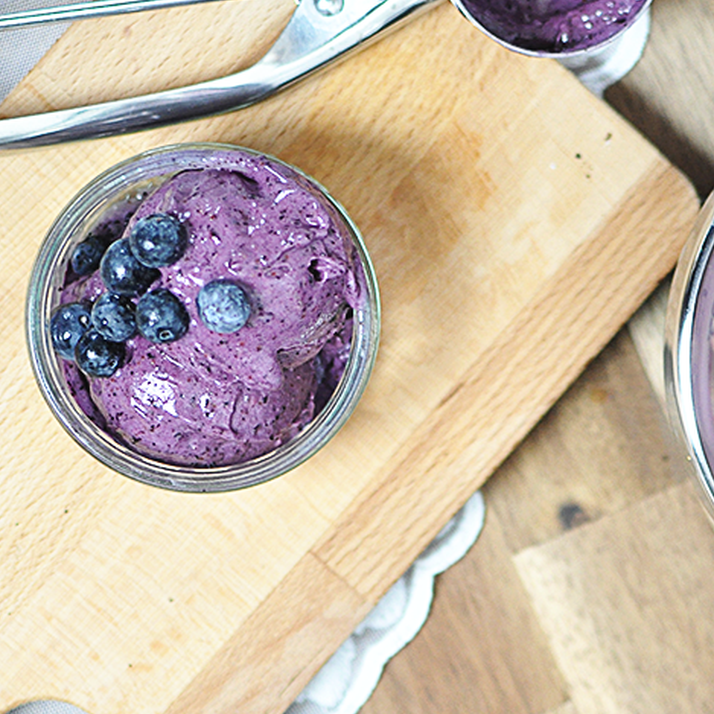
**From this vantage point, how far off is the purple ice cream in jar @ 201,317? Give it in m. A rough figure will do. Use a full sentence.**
The distance from the camera to the purple ice cream in jar @ 201,317 is 0.36 m.

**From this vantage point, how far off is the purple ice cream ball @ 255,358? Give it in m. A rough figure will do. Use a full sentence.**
The distance from the camera to the purple ice cream ball @ 255,358 is 0.36 m.

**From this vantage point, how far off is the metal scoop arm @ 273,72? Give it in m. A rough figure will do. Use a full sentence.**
The distance from the camera to the metal scoop arm @ 273,72 is 0.39 m.

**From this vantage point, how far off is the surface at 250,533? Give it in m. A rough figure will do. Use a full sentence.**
The distance from the camera to the surface at 250,533 is 0.40 m.

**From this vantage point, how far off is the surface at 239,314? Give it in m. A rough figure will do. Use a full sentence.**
The distance from the camera to the surface at 239,314 is 0.35 m.

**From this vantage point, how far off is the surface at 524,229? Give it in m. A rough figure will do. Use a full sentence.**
The distance from the camera to the surface at 524,229 is 0.39 m.

